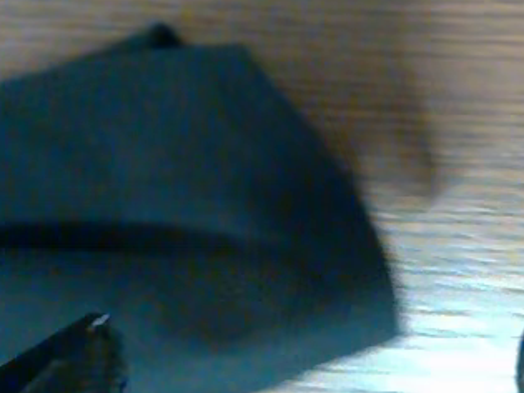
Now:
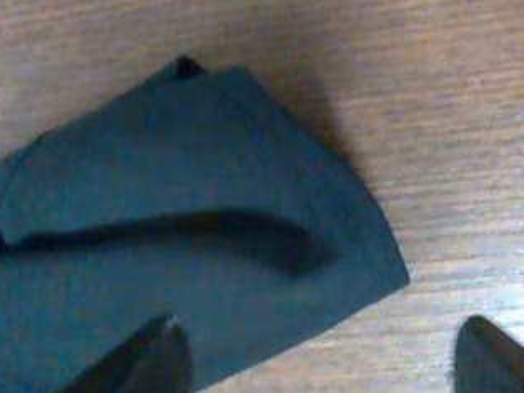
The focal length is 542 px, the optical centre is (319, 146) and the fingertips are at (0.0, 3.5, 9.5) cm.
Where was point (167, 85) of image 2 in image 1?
[134, 54]
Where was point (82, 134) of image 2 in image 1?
[11, 99]
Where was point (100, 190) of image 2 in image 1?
[21, 176]
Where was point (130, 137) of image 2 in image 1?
[76, 113]
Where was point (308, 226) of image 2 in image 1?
[287, 253]
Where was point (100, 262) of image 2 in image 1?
out of view
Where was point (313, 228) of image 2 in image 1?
[295, 260]
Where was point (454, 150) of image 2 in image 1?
[470, 188]
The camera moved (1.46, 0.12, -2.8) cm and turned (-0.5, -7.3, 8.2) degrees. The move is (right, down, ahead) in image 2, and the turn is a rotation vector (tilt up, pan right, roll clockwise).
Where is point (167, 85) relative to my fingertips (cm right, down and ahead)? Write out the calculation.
In image 1: (134, 54)
Lens distortion: small
With the camera's turn undone = (134, 54) rotated by (0.5, 7.3, -8.2) degrees = (197, 74)
Disparity in x = 197 - 167 = 30 px
Pixels from centre = 197 - 319 = -122 px
Depth = (focal length · move right - pixels from centre · move ahead) / disparity = (542 · 1.46 - (-122) · (-2.8)) / 30 = (791.32 - 341.6) / 30 = 449.72 / 30 = 15.0 cm
Right of the camera = (x - centre x) · depth / focal length = (167 - 319) · 15.0 / 542 = -4.2 cm
Down from the camera = (y - centre y) · depth / focal length = (85 - 146) · 15.0 / 542 = -1.7 cm
Offset = (right, down, depth) - fingertips = (-4.2, -1.7, 15.0) - (0.0, 3.5, 9.5) = (-4.2, -5.2, 5.5) cm
Would the fingertips close on that exact spot? no
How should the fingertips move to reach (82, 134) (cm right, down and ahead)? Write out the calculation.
In image 1: (11, 99)
Lens distortion: small
With the camera's turn undone = (11, 99) rotated by (0.5, 7.3, -8.2) degrees = (93, 134)
Disparity in x = 93 - 82 = 11 px
Pixels from centre = 93 - 319 = -226 px
Depth = (focal length · move right - pixels from centre · move ahead) / disparity = (542 · 1.46 - (-226) · (-2.8)) / 11 = (791.32 - 632.8) / 11 = 158.52 / 11 = 14.4 cm
Right of the camera = (x - centre x) · depth / focal length = (82 - 319) · 14.4 / 542 = -6.3 cm
Down from the camera = (y - centre y) · depth / focal length = (134 - 146) · 14.4 / 542 = -0.3 cm
Offset = (right, down, depth) - fingertips = (-6.3, -0.3, 14.4) - (0.0, 3.5, 9.5) = (-6.3, -3.8, 4.9) cm
Would the fingertips close on that exact spot? no
